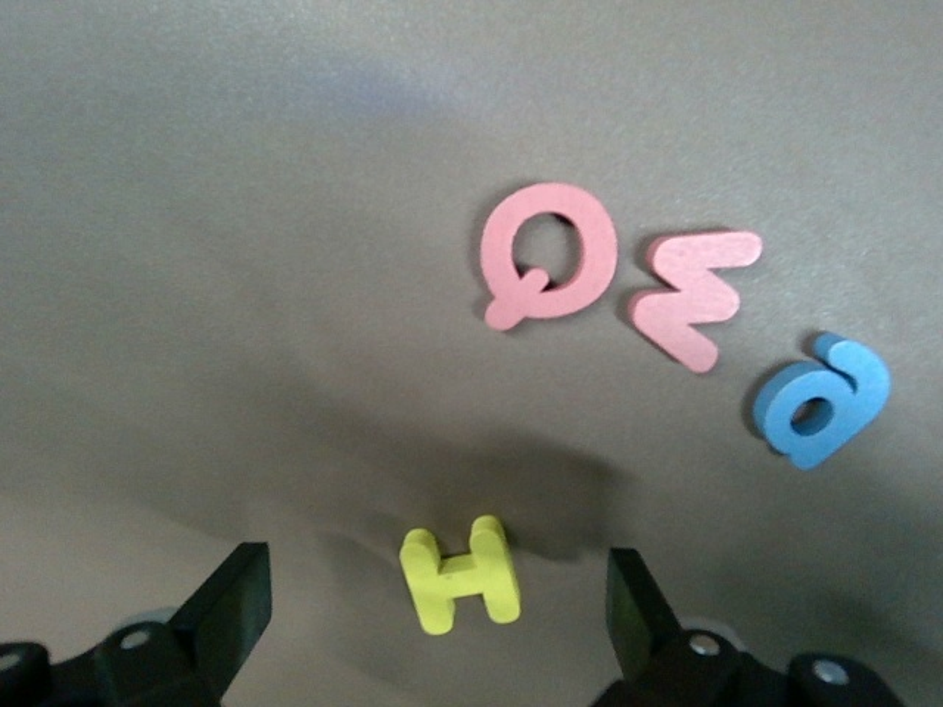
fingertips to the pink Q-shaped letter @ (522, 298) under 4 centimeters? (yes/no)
no
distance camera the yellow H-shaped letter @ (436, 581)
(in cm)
16.2
